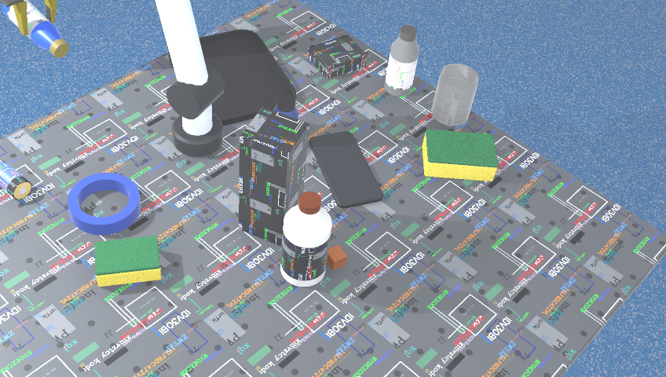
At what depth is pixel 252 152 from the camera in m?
1.095

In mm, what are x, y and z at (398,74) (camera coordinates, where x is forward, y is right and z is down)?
(1434, 116, -202)

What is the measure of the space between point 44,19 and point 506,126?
1.427 metres

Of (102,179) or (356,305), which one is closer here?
(356,305)

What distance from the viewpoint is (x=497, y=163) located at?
1318 millimetres

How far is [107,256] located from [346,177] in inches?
15.67

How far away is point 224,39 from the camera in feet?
5.023

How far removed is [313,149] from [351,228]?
0.170m

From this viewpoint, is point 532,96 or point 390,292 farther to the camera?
point 532,96

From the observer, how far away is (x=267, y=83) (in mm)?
1456

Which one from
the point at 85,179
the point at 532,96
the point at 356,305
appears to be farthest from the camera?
the point at 532,96

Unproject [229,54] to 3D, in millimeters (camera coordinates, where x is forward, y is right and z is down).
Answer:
(1502, -191, -248)

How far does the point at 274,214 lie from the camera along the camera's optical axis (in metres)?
1.165

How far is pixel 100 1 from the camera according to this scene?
261.1 centimetres

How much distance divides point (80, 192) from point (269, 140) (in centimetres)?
33.3

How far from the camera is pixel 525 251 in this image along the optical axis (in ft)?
4.097

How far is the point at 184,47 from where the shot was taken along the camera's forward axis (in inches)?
46.82

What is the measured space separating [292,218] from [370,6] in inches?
69.72

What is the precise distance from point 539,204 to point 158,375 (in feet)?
2.163

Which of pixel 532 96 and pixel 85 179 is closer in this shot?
pixel 85 179

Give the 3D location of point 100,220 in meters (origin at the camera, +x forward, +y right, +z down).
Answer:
(1.184, -0.340, 0.046)

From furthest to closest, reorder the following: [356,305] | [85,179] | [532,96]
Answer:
[532,96] → [85,179] → [356,305]

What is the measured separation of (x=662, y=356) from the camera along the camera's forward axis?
1885mm
